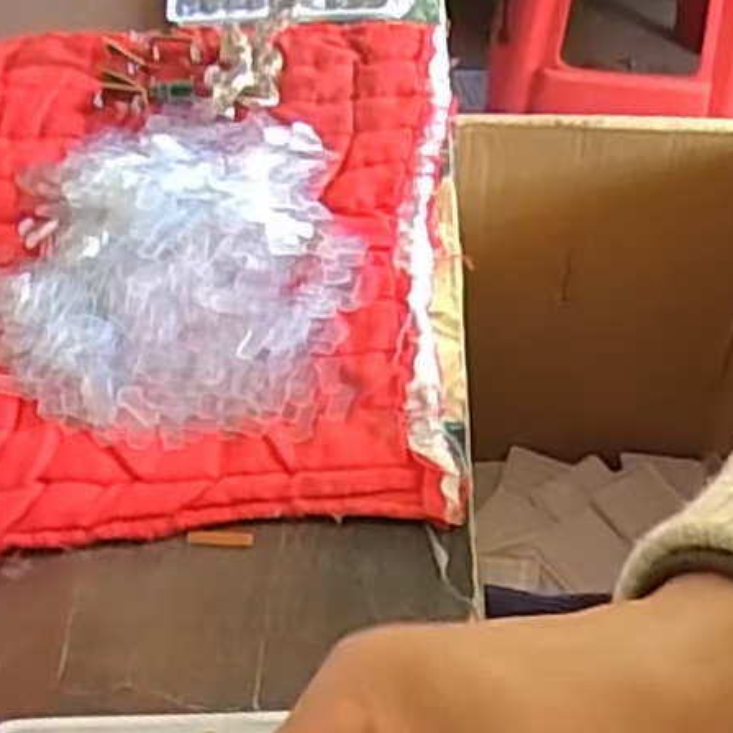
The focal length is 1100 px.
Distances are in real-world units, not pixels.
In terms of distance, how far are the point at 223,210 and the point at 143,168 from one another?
0.041 m

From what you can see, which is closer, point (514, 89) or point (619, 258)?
point (619, 258)

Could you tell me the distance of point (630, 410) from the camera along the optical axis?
113.2 cm

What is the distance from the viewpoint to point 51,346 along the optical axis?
419 mm

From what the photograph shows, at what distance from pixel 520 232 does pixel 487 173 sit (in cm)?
7.7

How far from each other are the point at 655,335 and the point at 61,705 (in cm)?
83.4

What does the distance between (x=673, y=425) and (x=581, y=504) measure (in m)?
0.126

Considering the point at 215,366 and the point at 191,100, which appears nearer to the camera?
the point at 215,366

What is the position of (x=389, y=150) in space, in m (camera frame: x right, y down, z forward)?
(0.011, -0.100, 0.505)

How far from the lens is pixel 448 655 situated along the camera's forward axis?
8.94 inches

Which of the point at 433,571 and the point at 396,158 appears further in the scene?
the point at 396,158

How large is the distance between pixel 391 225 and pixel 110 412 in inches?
5.74

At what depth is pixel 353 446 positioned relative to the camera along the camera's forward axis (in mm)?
397

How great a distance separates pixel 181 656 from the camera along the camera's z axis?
353 mm

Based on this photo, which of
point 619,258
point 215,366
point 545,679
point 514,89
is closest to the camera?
point 545,679

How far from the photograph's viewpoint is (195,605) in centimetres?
36.8

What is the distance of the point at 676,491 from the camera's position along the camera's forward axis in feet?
3.698

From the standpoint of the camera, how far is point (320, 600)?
14.57 inches

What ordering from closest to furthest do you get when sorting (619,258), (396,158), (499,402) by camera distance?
(396,158) < (619,258) < (499,402)

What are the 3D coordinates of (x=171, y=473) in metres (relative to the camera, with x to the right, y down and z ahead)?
(-0.068, 0.037, 0.390)

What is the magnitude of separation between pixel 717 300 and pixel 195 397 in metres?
0.744

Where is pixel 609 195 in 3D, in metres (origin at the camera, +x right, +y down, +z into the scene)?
(0.209, -0.147, 0.943)

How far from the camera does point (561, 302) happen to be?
1.045 m
